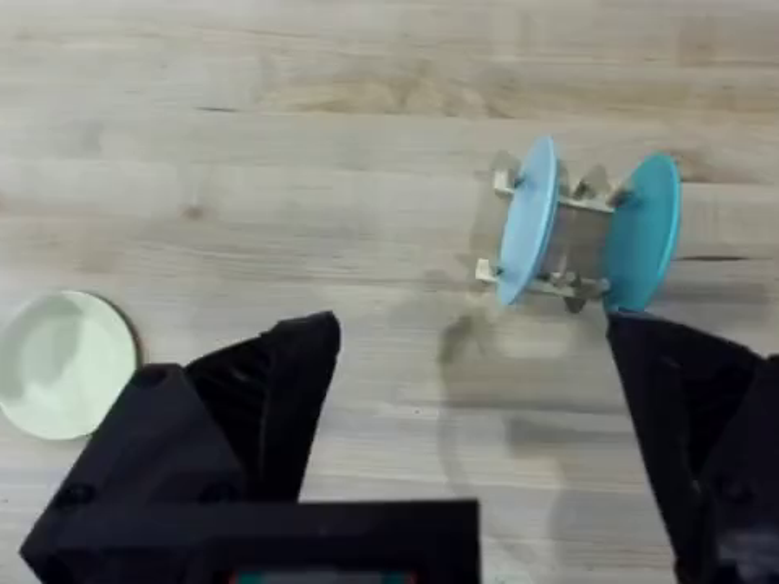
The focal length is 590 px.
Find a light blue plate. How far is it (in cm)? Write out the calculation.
Location: (536, 210)
Edge pixels: (512, 302), (548, 137)
Size in pixels = sqrt((548 - 512)^2 + (302 - 137)^2) = 169 px
Actual size: about 10.6 cm
Distance = focal length * actual size / size in pixels = 590 * 10.6 / 169 = 37.0 cm
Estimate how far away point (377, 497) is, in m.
0.451
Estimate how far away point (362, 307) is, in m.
0.461
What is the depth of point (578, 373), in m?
0.451
